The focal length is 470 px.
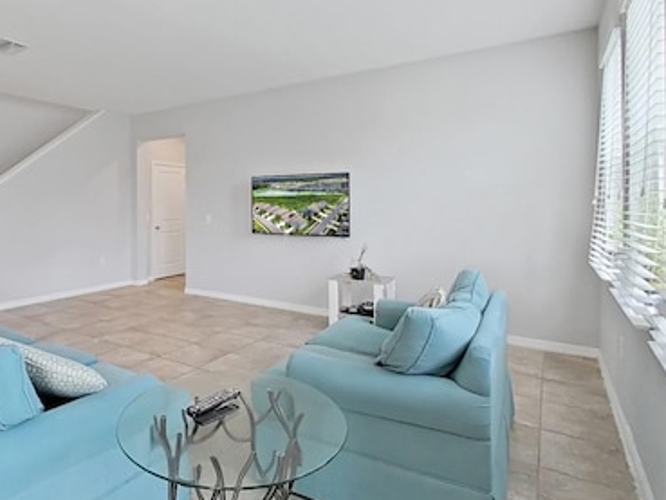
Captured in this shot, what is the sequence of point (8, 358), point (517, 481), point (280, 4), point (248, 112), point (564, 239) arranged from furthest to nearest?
point (248, 112), point (564, 239), point (280, 4), point (517, 481), point (8, 358)

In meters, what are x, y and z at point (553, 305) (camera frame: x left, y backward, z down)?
(-1.82, -4.62, 0.44)

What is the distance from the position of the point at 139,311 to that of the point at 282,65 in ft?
10.9

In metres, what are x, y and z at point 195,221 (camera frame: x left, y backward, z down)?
(2.00, -6.38, -0.42)

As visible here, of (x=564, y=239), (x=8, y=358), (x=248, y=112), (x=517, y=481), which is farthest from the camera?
(x=248, y=112)

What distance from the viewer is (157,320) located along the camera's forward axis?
503cm

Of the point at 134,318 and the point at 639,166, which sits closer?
the point at 639,166

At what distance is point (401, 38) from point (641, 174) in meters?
2.18

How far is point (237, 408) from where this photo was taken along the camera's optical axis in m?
1.93

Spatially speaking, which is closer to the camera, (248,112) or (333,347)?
(333,347)

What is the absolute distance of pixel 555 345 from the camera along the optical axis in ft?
15.3

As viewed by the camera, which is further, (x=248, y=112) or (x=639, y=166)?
(x=248, y=112)

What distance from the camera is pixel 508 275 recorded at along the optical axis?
15.5 ft

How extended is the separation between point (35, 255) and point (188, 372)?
12.0ft

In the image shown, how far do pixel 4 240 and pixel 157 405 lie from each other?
4939mm

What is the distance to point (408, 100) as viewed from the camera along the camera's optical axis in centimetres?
492

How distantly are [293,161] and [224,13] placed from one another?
2510mm

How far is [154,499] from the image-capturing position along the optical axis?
1.88m

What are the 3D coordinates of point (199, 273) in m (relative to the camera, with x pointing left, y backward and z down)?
(1.94, -6.41, 0.32)

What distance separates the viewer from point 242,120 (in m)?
5.82

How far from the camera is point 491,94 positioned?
4.59 m

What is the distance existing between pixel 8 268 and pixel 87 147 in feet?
6.66

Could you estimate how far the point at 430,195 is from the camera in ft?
16.3
